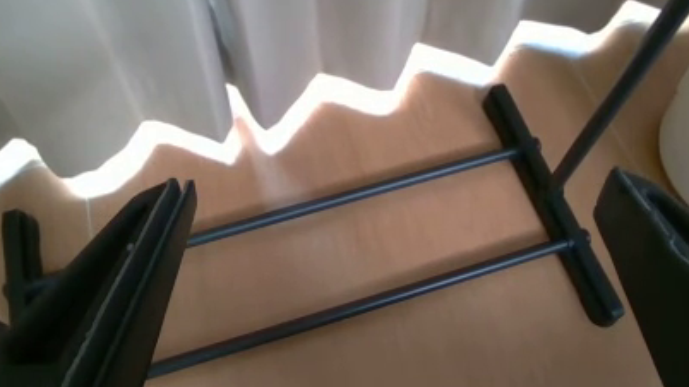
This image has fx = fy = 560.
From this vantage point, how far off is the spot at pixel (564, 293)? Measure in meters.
About 0.783 m from the camera.
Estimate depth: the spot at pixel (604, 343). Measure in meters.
Looks like 0.747 m.
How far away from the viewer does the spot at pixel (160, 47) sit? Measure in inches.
That's 28.3 in.
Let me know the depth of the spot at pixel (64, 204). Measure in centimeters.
The spot at pixel (64, 204) sits about 86.2 cm away.
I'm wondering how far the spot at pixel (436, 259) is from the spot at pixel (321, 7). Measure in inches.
Close to 15.4 in.
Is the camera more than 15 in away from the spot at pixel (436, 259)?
Yes
